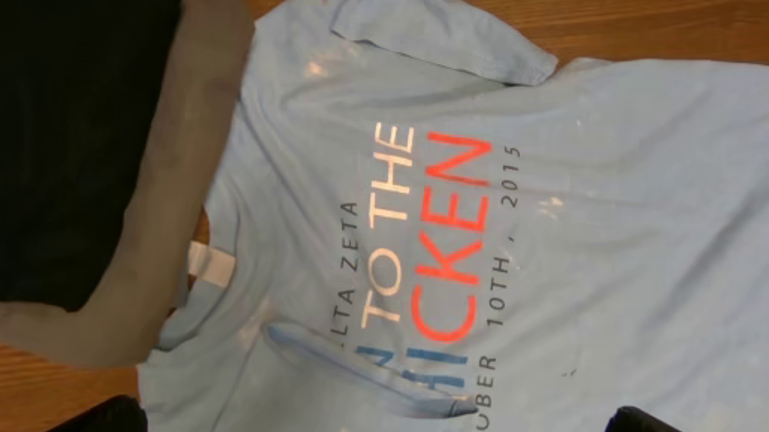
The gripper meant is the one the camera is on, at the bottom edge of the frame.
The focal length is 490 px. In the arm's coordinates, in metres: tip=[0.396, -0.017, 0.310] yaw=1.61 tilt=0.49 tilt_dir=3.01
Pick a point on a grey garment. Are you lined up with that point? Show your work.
Grey garment: at (604, 214)
Spot straight below the gripper: (342, 300)
Offset right in the picture ≈ 0.231 m
Offset up in the picture ≈ 0.078 m
Picture right, in the arm's axes = (cos(yaw), sin(yaw)) = (cos(1.61), sin(1.61)) = (-0.039, 0.999)
Picture up, in the arm's axes = (-sin(yaw), cos(yaw)) = (-0.999, -0.039)
Move = offset right × picture right + offset up × picture up = 0.231 × (-0.039, 0.999) + 0.078 × (-0.999, -0.039) = (-0.087, 0.228) m
Target = tip + move = (0.396, -0.017) + (-0.087, 0.228) = (0.309, 0.211) m
Distance to move = √((-0.087)² + 0.228²) = 0.244 m
Lined up (within 0.02 m)? 0.244 ≥ 0.02, so no
